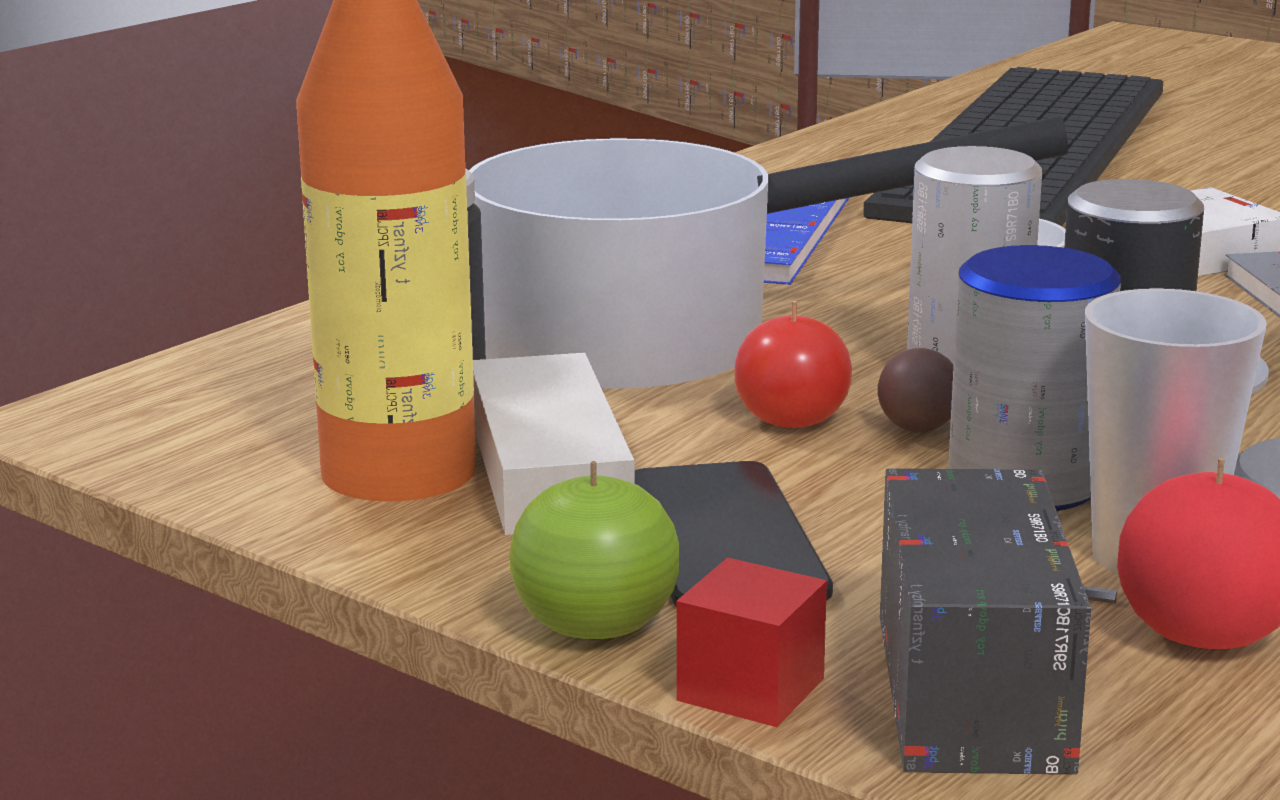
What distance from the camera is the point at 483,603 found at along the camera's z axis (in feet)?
2.983

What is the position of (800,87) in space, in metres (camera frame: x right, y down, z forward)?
(0.231, -0.451, 3.067)

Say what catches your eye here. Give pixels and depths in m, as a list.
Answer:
- block (543, 427): 1.007 m
- pot (659, 268): 1.123 m

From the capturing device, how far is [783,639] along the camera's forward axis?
2.627 ft

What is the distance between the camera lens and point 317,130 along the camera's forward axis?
95.3 centimetres

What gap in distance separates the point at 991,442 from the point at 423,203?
283mm

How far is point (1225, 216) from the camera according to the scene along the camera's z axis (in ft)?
4.387

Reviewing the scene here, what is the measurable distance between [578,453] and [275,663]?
5.495 feet

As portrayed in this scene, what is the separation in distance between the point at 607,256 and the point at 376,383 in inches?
7.10

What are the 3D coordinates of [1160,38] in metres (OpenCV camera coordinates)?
(0.485, -0.337, 1.981)

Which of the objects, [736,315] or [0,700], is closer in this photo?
[736,315]

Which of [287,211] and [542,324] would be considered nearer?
[542,324]

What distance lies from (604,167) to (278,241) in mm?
3003

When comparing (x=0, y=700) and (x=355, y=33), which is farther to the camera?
(x=0, y=700)

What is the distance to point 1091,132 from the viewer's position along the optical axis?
158.7cm

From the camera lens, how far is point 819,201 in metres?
1.189

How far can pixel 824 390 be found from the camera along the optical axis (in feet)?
3.493

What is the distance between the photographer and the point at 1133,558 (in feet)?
2.796
